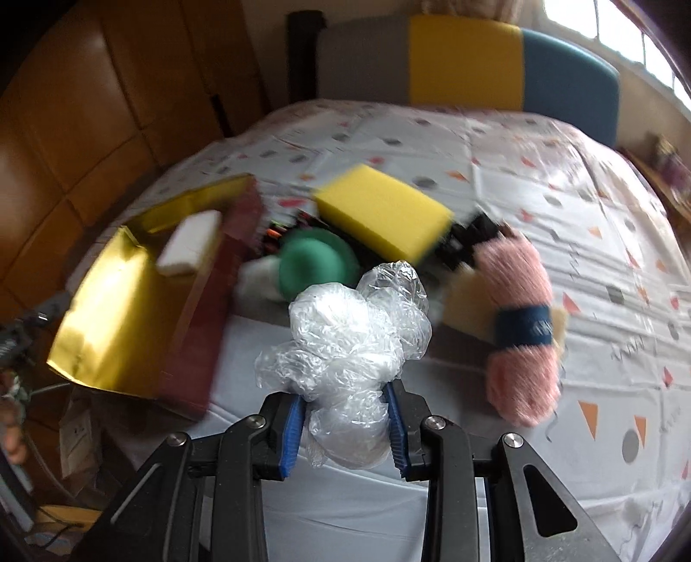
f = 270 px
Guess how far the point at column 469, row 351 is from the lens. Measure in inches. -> ~7.0in
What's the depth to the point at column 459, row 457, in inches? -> ~2.4in
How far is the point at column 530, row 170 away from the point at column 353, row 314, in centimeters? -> ~44.9cm
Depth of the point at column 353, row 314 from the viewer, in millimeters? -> ~110mm
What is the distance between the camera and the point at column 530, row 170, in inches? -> ~13.0in
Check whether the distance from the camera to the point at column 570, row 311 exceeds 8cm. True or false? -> true
